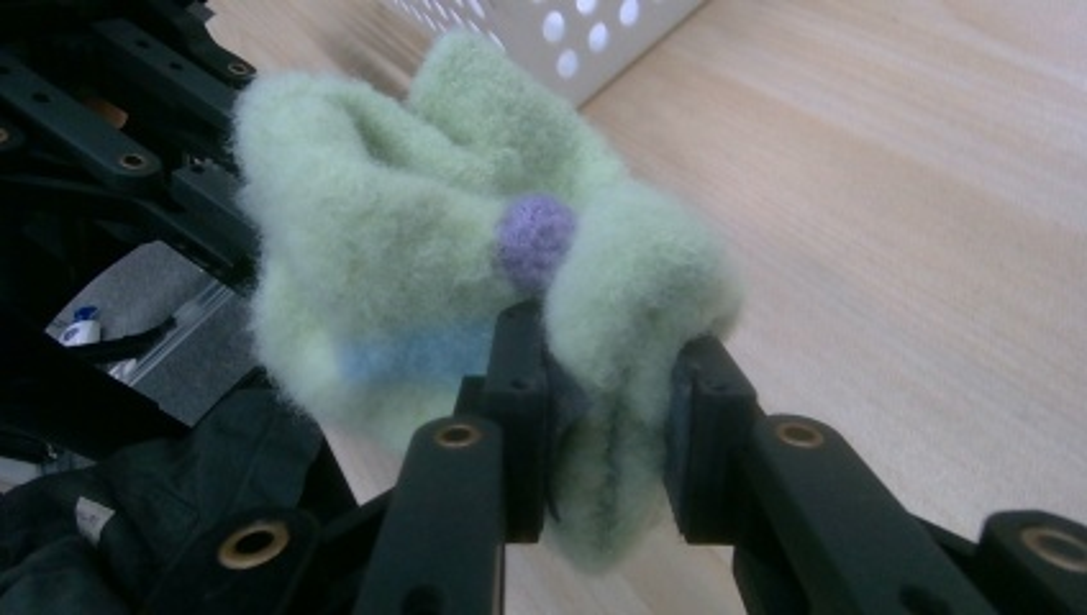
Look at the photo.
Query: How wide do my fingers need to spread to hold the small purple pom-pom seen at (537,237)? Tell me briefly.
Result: Something like 10 millimeters.
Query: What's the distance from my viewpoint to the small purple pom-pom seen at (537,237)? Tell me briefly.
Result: Depth: 84 millimeters.
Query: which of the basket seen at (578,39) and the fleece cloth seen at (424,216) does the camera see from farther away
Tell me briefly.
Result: The basket, it's more distant.
